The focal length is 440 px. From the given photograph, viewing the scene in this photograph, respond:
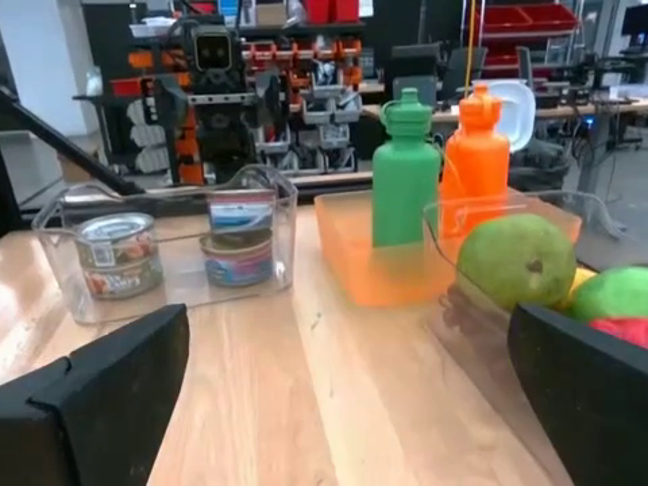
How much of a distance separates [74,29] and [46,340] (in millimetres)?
5055

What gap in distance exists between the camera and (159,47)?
2412 mm

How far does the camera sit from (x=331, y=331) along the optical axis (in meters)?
0.40

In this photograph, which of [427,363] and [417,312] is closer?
[427,363]

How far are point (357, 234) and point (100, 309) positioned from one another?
0.33 metres

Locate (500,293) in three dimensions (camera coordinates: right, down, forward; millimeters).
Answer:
(125, 36, 313)

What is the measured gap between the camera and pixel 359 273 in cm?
41.6

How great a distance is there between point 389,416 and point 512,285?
0.12 metres

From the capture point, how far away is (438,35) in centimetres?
455.5

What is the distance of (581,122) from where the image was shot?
251.5 cm

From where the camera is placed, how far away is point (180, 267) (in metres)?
0.48

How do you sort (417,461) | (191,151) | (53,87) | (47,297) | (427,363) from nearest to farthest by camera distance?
(417,461)
(427,363)
(47,297)
(191,151)
(53,87)

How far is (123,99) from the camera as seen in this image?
8.966ft

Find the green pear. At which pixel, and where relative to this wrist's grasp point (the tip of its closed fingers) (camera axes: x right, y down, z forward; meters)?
[516, 261], offset (0.127, -0.007, 0.197)

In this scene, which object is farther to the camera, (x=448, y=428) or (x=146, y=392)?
(x=448, y=428)

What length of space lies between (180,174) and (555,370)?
2873 millimetres

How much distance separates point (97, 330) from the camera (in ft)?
1.35

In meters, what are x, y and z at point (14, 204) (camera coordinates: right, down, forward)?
(-0.493, -0.061, 0.666)
